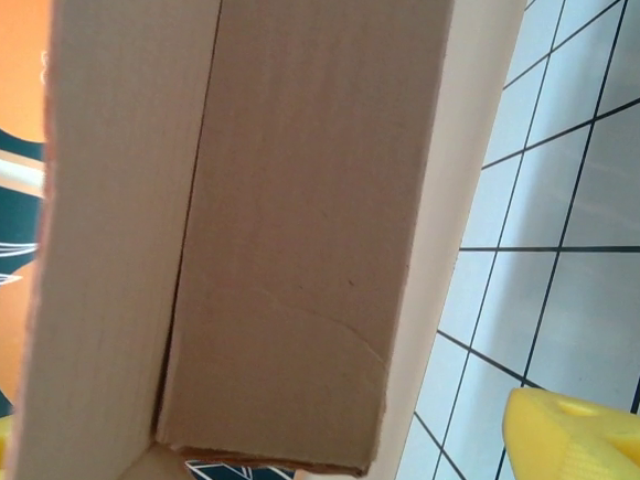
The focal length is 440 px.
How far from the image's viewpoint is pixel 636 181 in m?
0.26

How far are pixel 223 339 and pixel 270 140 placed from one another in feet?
0.11

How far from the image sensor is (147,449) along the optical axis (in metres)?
0.07

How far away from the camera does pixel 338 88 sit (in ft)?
0.23

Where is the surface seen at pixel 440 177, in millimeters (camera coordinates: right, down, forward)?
(152, -79, 551)

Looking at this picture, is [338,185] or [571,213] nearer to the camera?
[338,185]

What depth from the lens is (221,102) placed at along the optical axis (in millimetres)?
70

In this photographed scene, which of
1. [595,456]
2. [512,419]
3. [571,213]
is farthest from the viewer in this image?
[571,213]

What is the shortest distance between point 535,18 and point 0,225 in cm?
67.8

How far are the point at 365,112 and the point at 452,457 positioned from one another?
399 mm

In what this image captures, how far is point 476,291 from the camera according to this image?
17.38 inches

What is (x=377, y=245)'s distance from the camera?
2.95 inches

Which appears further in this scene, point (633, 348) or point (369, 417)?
point (633, 348)

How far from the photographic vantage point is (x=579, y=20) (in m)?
0.39

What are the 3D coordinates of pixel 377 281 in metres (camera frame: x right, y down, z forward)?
(0.010, 0.007, 0.076)

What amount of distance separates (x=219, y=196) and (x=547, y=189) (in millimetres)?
357

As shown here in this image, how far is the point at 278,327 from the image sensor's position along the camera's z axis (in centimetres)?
7.6

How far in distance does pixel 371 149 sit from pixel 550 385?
28.1 centimetres

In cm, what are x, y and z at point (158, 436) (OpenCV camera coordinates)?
(-2.8, 3.3, 7.3)

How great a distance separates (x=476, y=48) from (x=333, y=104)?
0.57 meters

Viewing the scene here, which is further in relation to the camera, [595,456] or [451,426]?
[451,426]

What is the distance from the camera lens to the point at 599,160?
303 millimetres

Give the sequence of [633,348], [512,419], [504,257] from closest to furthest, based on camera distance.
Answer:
[512,419] → [633,348] → [504,257]
